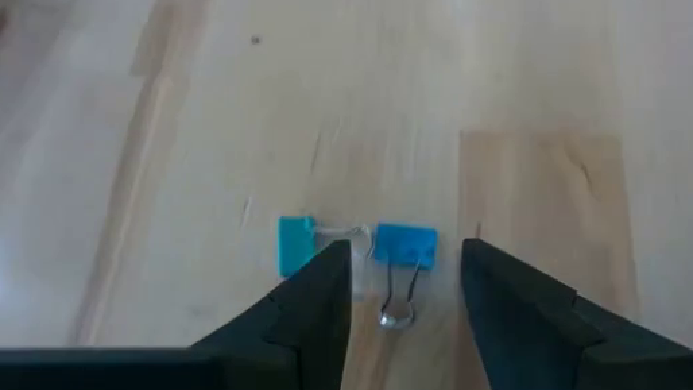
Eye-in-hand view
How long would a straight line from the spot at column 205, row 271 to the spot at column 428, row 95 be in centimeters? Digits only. 8.2
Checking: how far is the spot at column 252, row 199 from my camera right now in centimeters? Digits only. 12.8
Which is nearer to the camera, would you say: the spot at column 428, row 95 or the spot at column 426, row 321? spot at column 426, row 321
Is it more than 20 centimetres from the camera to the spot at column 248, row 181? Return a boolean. False
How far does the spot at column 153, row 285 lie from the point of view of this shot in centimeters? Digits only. 12.4
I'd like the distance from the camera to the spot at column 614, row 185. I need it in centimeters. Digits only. 11.3
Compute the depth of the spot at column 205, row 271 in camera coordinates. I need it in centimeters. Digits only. 12.3
